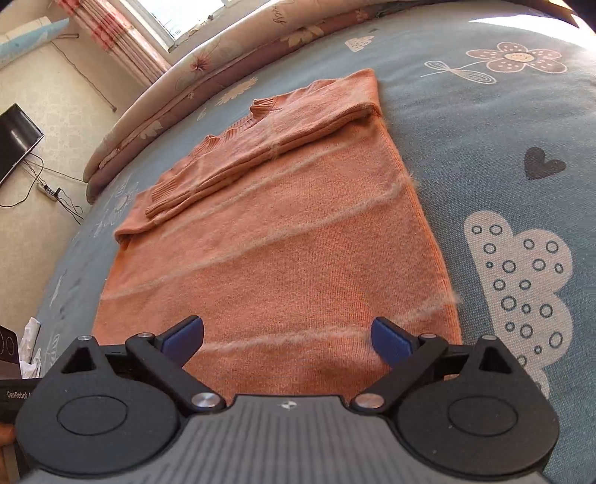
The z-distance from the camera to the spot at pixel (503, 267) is 0.130 metres.
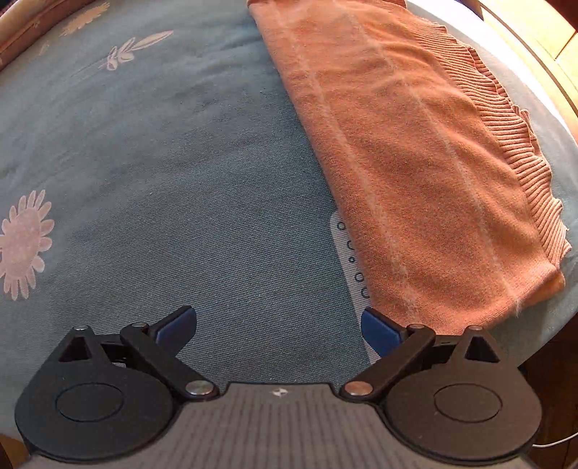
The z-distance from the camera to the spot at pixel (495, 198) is 0.176 metres.
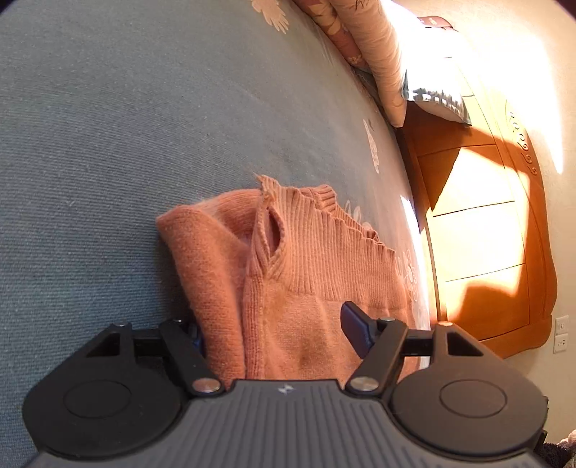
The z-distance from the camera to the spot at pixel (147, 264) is 0.111 metres.
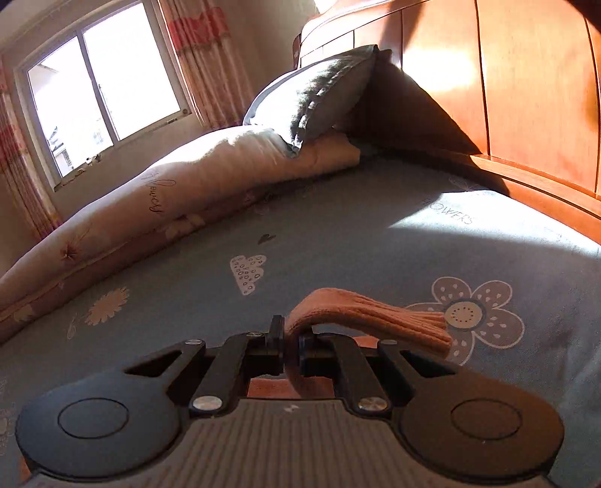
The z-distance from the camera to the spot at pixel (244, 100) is 1.861 metres.
